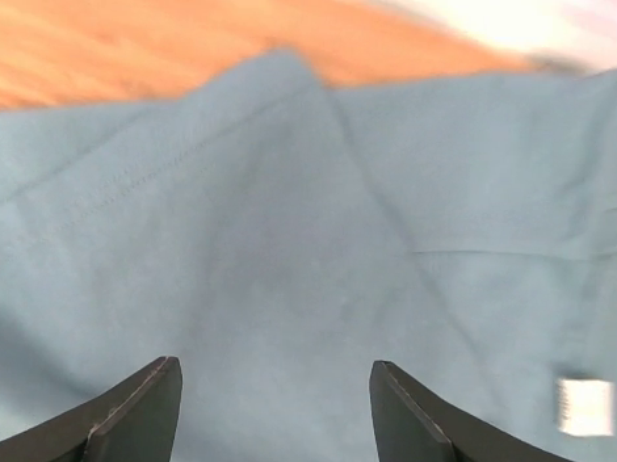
Query: The white label: which way does the cloth @ (272, 230) have to move to get there, right or left?
Result: Right
Query: Vertically in the image, from the white label to the cloth @ (272, 230): up or down?
Result: Up
Query: Suppose the fingers open to 2 inches. Is the white label narrow enough to slip between them? True or false?
Result: True
